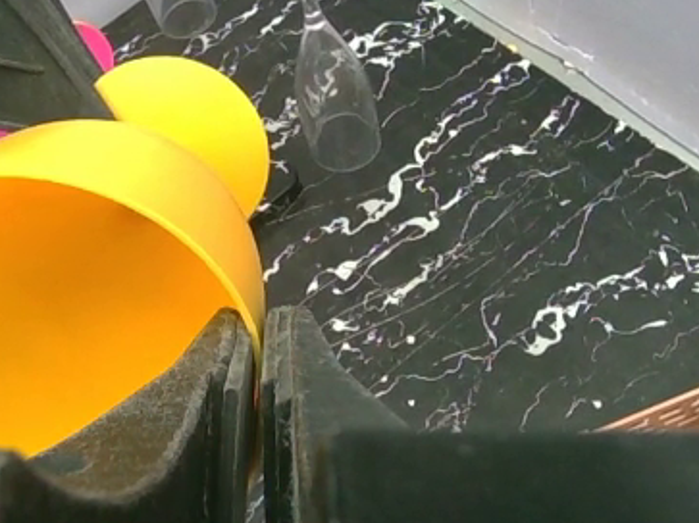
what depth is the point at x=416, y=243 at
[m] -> about 0.611 m
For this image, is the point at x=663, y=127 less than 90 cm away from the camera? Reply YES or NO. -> YES
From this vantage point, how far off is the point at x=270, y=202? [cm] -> about 63.5 cm
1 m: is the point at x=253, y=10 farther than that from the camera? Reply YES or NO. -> NO
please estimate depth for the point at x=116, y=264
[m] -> about 0.189 m
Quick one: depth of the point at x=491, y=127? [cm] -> about 65.2 cm
